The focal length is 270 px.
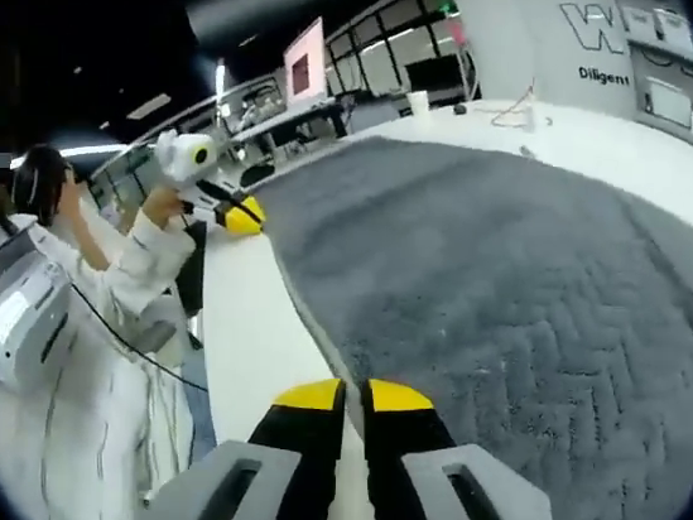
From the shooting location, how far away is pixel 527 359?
9.3 cm

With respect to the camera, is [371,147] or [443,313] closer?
[443,313]

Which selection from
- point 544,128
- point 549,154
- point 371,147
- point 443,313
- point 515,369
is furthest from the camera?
point 371,147

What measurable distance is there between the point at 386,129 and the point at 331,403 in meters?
0.673

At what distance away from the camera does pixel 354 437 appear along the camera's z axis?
10.4 centimetres

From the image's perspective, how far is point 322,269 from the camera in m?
0.210

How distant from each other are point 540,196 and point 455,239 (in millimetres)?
91

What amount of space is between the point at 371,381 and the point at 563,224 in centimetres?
16.4

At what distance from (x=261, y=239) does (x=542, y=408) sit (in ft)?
1.108

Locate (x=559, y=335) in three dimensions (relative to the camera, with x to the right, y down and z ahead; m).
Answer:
(0.100, 0.035, 0.092)

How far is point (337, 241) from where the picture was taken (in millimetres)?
237

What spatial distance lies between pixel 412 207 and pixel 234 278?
0.202 metres

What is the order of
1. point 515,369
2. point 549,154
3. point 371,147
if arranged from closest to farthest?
point 515,369 < point 549,154 < point 371,147

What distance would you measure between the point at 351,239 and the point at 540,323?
0.165 metres

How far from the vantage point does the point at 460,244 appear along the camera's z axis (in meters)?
0.171

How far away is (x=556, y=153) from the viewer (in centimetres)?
21.9

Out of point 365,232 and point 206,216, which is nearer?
point 365,232

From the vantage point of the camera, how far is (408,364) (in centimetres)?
11.9

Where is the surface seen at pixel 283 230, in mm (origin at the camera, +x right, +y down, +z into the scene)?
(-74, -35, 306)

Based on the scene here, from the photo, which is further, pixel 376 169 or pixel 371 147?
pixel 371 147

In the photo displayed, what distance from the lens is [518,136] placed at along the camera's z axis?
291 mm

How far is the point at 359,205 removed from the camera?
0.281 meters

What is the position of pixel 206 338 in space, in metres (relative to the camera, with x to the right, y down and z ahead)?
(-0.126, 0.072, 0.210)
